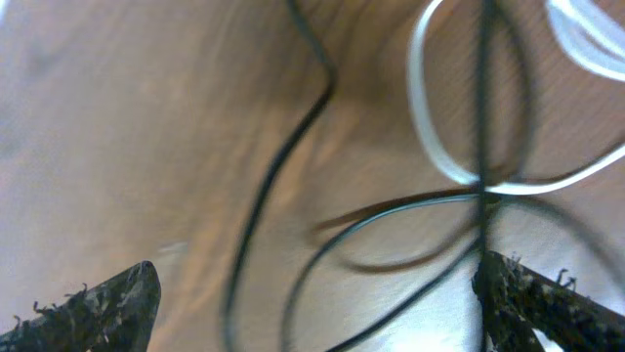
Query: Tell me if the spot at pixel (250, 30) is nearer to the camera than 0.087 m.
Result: no
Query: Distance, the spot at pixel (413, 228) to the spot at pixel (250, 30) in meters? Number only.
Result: 0.168
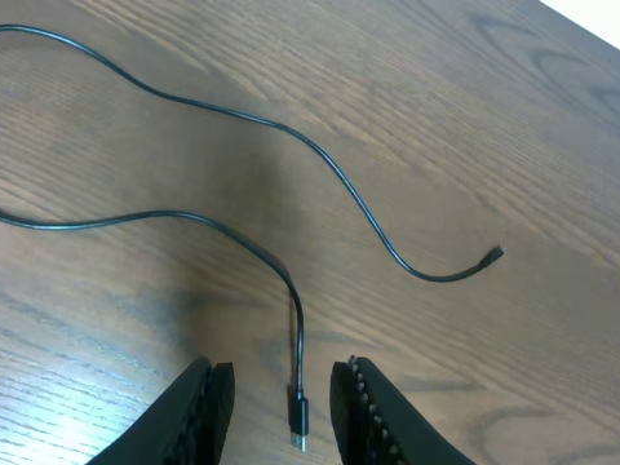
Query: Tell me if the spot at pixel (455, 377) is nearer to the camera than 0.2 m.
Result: no
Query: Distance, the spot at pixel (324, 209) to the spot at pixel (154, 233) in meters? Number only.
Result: 0.152
